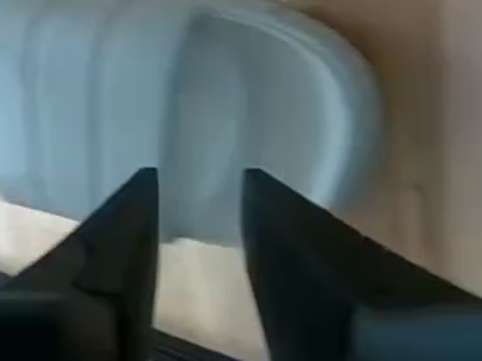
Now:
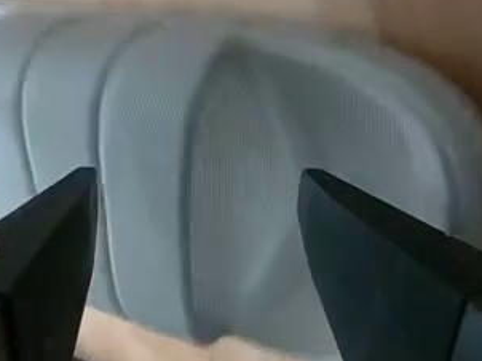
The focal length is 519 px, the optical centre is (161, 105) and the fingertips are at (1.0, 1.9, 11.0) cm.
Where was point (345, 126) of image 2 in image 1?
[283, 81]
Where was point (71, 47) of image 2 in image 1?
[75, 9]
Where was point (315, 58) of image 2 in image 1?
[263, 25]
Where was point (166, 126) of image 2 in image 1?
[155, 73]
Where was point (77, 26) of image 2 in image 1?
out of view
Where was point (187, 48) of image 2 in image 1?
[169, 14]
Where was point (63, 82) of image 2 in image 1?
[69, 39]
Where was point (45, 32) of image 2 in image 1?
out of view
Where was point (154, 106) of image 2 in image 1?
[146, 57]
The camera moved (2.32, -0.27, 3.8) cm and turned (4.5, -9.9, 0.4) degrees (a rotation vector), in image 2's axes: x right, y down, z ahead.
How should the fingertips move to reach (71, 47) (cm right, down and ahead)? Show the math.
In image 1: (75, 9)
Lens distortion: small
Without the rotation = (75, 9) rotated by (-4.5, 9.9, -0.4) degrees = (165, 52)
Parallax in x = 165 − 71 = 94 px
Pixels from centre = 165 − 161 = 4 px
Depth = (focal length × move right − pixels from centre × move ahead) / parallax = (519 × 2.32 − 4 × 3.8) / 94 = (1204.08 − 15.2) / 94 = 1188.88 / 94 = 12.6 cm
Right of the camera = (x − centre x) × depth / focal length = (71 − 161) × 12.6 / 519 = -2.2 cm
Down from the camera = (y − centre y) × depth / focal length = (47 − 105) × 12.6 / 519 = -1.4 cm
Offset = (right, down, depth) − fingertips = (-2.2, -1.4, 12.6) − (1.0, 1.9, 11.0) = (-3.2, -3.3, 1.6) cm
Between the fingers? no
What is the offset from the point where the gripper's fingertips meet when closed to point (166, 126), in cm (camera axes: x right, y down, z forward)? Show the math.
In image 1: (155, 73)
Lens distortion: small
Without the rotation = (155, 73) rotated by (-4.5, 9.9, -0.4) degrees = (245, 113)
Parallax in x = 245 − 166 = 79 px
Pixels from centre = 245 − 161 = 84 px
Depth = (focal length × move right − pixels from centre × move ahead) / parallax = (519 × 2.32 − 84 × 3.8) / 79 = (1204.08 − 319.2) / 79 = 884.88 / 79 = 11.2 cm
Right of the camera = (x − centre x) × depth / focal length = (166 − 161) × 11.2 / 519 = 0.1 cm
Down from the camera = (y − centre y) × depth / focal length = (126 − 105) × 11.2 / 519 = 0.5 cm
Offset = (right, down, depth) − fingertips = (0.1, 0.5, 11.2) − (1.0, 1.9, 11.0) = (-0.9, -1.4, 0.2) cm
Between the fingers? maybe
